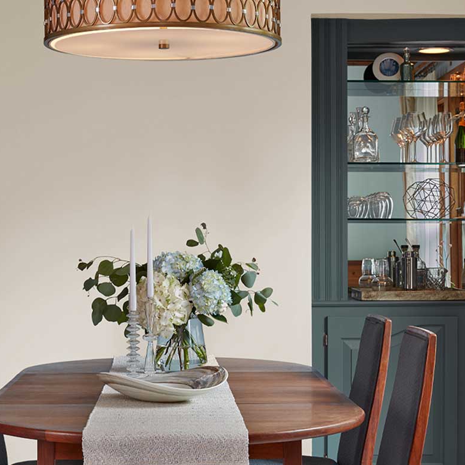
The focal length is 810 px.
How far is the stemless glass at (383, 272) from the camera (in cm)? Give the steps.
Endpoints: (382, 258), (382, 289)
Physical size ≈ 15.8 cm
Apparent size = 289 - 258 = 31 px
Depth = focal length * physical size / apparent size = 810 * 15.8 / 31 = 412.8 cm
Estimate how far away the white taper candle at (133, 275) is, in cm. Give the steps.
Endpoints: (132, 229), (132, 312)
Physical size ≈ 22.6 cm
Apparent size = 312 - 229 = 83 px
Depth = focal length * physical size / apparent size = 810 * 22.6 / 83 = 220.6 cm
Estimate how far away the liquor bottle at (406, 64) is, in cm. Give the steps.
Endpoints: (407, 47), (407, 81)
Physical size ≈ 17.1 cm
Apparent size = 81 - 47 = 34 px
Depth = focal length * physical size / apparent size = 810 * 17.1 / 34 = 407.4 cm
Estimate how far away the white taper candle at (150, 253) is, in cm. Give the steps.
Endpoints: (150, 219), (150, 298)
Physical size ≈ 21.9 cm
Apparent size = 298 - 219 = 79 px
Depth = focal length * physical size / apparent size = 810 * 21.9 / 79 = 224.5 cm
